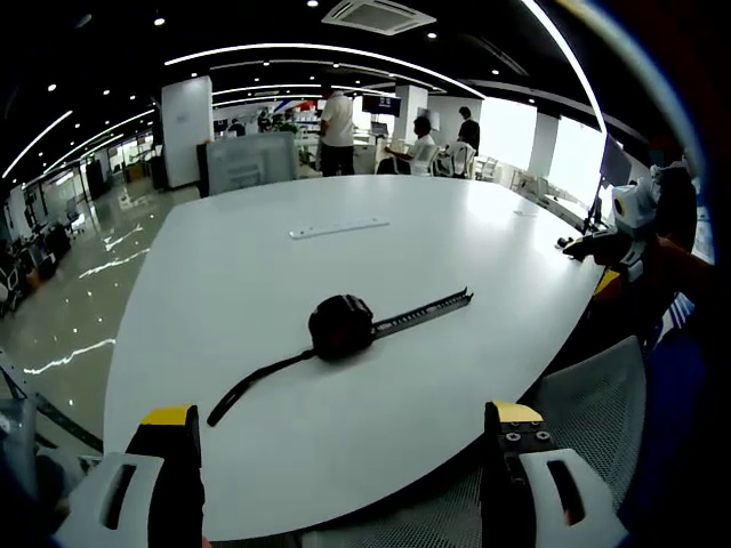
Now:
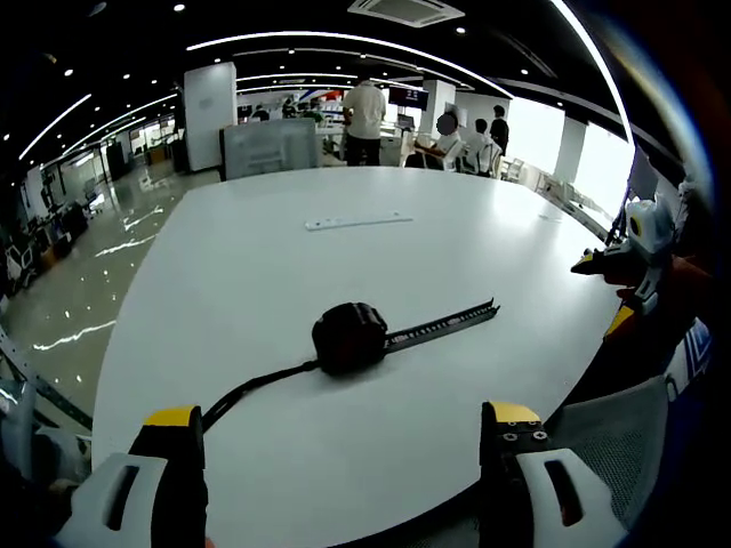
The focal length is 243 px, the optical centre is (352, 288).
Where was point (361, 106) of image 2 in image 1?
[336, 116]
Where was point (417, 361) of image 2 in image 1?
[402, 345]
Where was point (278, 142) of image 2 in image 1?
[256, 155]
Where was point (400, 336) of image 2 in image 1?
[384, 324]
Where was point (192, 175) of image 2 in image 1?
[171, 192]
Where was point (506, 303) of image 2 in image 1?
[480, 290]
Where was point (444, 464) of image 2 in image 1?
[438, 433]
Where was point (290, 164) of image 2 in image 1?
[268, 177]
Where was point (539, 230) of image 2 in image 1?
[515, 224]
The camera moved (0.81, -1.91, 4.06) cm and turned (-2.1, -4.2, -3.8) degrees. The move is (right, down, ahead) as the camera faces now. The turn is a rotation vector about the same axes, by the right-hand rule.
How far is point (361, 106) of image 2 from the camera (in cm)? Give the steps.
Match in image 1: (336, 116)
Lens distortion: too large to triangulate
Depth by eye ~ 234.5 cm
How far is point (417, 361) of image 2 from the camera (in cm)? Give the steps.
Match in image 1: (402, 345)
Lens distortion: small
With the camera's turn undone = (402, 345) rotated by (2.1, 4.2, 3.8) degrees = (417, 340)
Disparity in y = 340 - 361 = -21 px
Pixels from centre = 340 - 288 = 52 px
Depth = (focal length * move down - pixels from centre * move ahead) / disparity = (243 * (-1.91) - 52 * 4.06) / (-21) = (-464.13 - 211.12) / (-21) = -675.25 / (-21) = 32.2 cm
